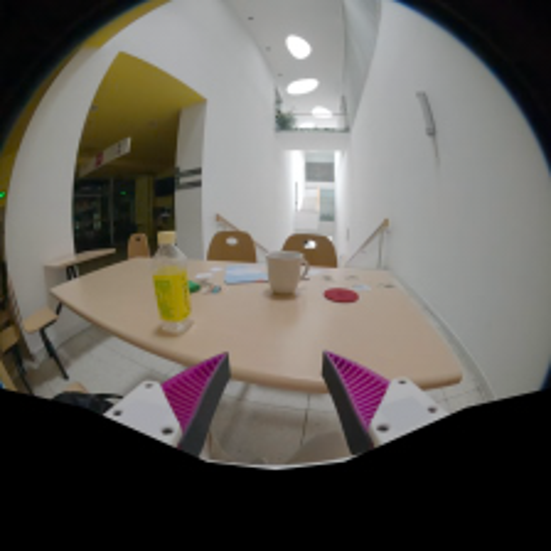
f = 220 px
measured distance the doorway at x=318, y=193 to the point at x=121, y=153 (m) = 7.01
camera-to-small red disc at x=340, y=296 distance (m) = 0.51
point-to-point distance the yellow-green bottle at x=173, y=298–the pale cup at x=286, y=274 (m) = 0.27
